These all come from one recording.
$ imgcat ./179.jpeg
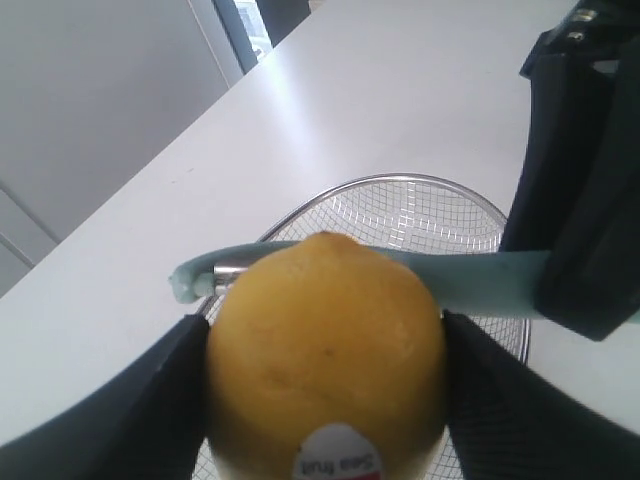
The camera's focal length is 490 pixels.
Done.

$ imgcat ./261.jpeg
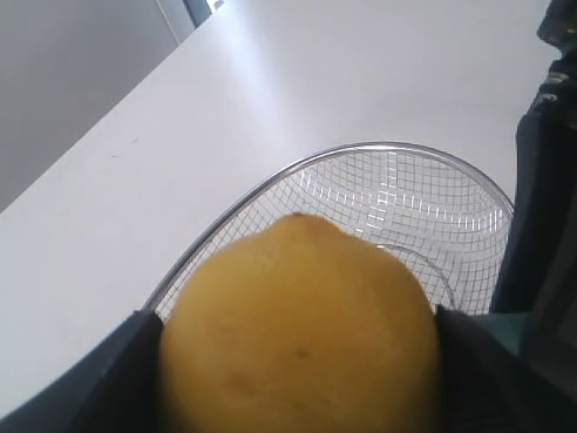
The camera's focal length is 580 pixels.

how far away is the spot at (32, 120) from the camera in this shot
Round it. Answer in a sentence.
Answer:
From the viewpoint of this photo, the spot at (32, 120) is 37 in away.
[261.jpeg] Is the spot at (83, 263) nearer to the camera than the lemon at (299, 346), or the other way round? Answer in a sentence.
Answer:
Comparing the lemon at (299, 346) with the spot at (83, 263), the nearer to the camera is the lemon at (299, 346).
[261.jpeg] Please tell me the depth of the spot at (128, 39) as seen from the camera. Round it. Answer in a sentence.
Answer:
The range from the camera to the spot at (128, 39) is 41 in.
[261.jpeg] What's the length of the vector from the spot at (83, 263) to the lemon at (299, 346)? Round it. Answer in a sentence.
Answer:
The direct distance between the spot at (83, 263) and the lemon at (299, 346) works out to 17 in.
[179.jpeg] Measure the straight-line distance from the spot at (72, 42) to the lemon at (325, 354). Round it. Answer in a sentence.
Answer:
The Euclidean distance from the spot at (72, 42) to the lemon at (325, 354) measures 35 in.
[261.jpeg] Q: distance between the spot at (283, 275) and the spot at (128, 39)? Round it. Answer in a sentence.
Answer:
A straight line from the spot at (283, 275) to the spot at (128, 39) would be 41 in long.
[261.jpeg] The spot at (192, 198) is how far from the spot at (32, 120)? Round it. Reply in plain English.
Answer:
Straight-line distance, the spot at (32, 120) to the spot at (192, 198): 22 in.
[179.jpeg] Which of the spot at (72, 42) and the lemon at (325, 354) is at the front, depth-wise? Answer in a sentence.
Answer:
Measured from the camera, the closer of the spot at (72, 42) and the lemon at (325, 354) is the lemon at (325, 354).
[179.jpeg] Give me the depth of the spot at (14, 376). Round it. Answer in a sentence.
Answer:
The distance from the camera to the spot at (14, 376) is 17 in.
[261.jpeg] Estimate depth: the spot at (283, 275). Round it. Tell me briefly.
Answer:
The depth of the spot at (283, 275) is 4 in.
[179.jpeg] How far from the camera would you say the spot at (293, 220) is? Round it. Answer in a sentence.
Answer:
The distance between the lens and the spot at (293, 220) is 15 in.
